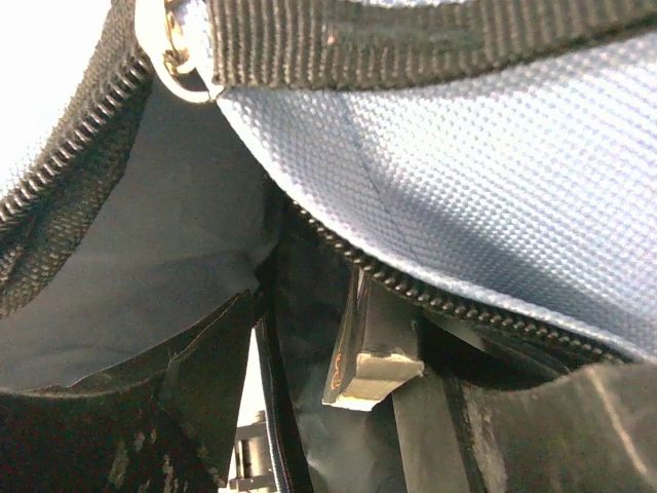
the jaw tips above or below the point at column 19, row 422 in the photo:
Above.
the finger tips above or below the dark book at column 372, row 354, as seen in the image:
Above.
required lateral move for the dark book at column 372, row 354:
Right.
